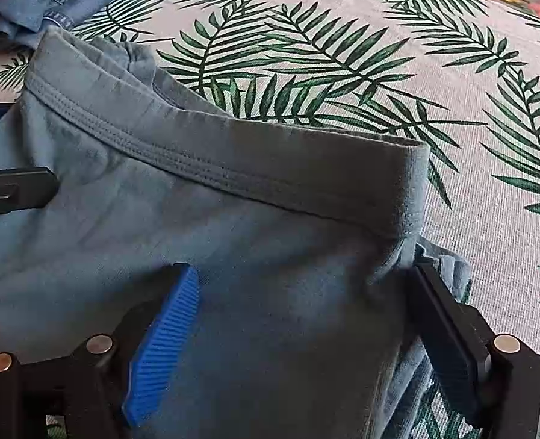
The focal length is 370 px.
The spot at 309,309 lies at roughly 4.6 inches from the camera.
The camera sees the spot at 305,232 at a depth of 5.2 inches.
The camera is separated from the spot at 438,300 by 3.6 inches.
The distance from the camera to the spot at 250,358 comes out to 4.3 inches.
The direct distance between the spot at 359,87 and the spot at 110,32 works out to 8.0 inches.
